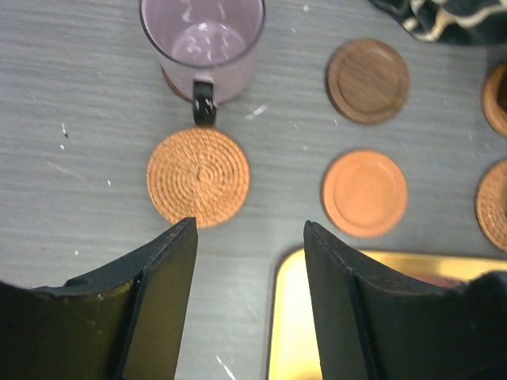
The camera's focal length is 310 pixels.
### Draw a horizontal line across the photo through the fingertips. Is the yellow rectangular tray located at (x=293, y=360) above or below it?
In the photo, the yellow rectangular tray located at (x=293, y=360) is below the fingertips.

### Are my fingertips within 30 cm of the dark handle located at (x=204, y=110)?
yes

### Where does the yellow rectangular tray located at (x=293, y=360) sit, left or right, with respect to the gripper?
That's right.

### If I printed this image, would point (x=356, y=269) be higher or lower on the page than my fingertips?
In the image, point (x=356, y=269) appears lower than the fingertips.

